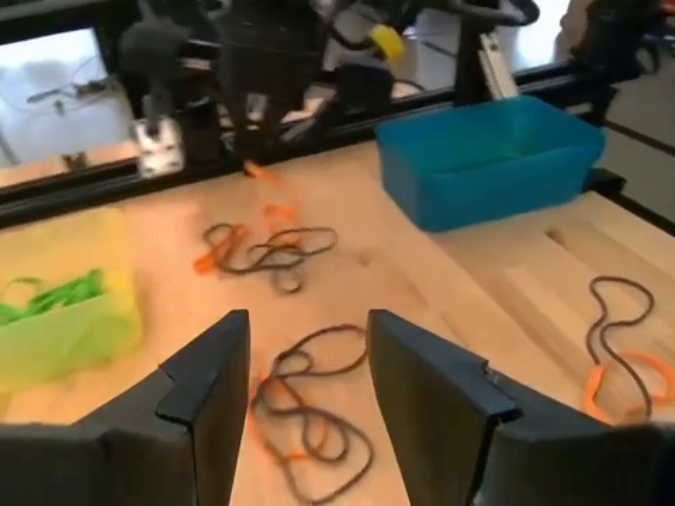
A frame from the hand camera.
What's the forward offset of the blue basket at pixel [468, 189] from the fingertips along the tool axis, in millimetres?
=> That'd be 302 millimetres.
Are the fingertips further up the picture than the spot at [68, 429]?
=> Yes.
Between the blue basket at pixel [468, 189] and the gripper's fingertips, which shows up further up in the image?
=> In the image, the blue basket at pixel [468, 189] appears further up.
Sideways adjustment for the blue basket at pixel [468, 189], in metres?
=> 0.164 metres to the right.
